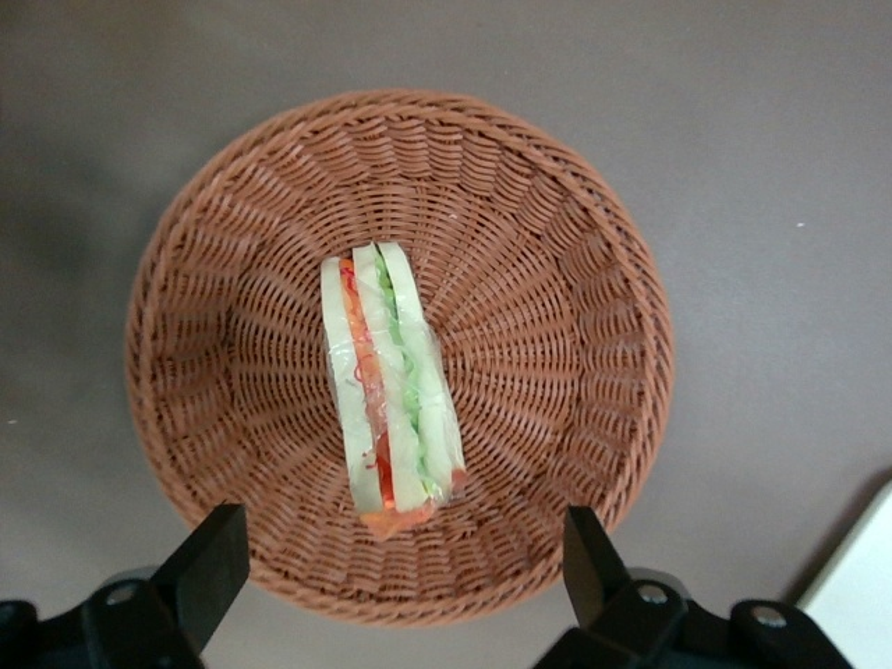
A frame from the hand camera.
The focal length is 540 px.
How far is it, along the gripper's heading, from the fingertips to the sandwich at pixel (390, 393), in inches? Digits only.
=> 3
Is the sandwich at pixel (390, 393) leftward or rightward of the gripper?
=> left
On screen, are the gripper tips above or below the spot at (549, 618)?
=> above
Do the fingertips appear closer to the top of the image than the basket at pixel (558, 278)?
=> no
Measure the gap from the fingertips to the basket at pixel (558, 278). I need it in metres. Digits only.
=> 0.20
